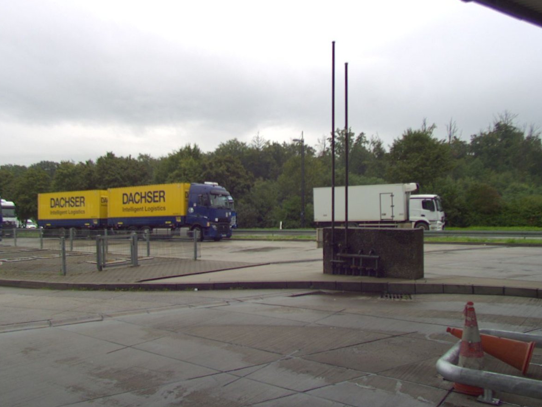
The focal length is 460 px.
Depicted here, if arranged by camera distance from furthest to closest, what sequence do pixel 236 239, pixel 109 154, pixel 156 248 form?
pixel 109 154, pixel 236 239, pixel 156 248

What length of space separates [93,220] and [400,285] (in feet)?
102

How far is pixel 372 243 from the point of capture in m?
10.3

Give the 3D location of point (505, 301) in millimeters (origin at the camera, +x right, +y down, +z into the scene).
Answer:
(3942, 1618, 8081)

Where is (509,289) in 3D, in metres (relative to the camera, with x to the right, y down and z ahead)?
(4.35, 1.55, 8.78)

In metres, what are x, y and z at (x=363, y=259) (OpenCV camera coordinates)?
(2.02, 1.20, 10.32)

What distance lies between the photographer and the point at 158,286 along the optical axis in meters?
9.32

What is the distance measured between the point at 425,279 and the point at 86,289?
7150 mm

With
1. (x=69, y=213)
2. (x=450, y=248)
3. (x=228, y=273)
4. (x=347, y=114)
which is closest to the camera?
(x=347, y=114)

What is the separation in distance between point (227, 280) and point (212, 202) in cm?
2101

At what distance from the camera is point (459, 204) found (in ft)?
143

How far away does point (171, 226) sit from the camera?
104ft

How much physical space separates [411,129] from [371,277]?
1538 inches

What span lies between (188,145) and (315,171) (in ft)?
58.3

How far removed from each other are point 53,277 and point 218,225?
19.8 metres

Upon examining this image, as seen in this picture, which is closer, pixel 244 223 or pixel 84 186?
pixel 244 223

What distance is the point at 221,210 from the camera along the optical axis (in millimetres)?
30765

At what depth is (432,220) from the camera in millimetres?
35665

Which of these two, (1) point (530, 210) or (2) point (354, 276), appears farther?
(1) point (530, 210)

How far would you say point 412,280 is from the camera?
9.71m

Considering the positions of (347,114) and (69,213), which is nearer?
(347,114)

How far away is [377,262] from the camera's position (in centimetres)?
1020

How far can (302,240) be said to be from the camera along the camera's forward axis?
2997cm
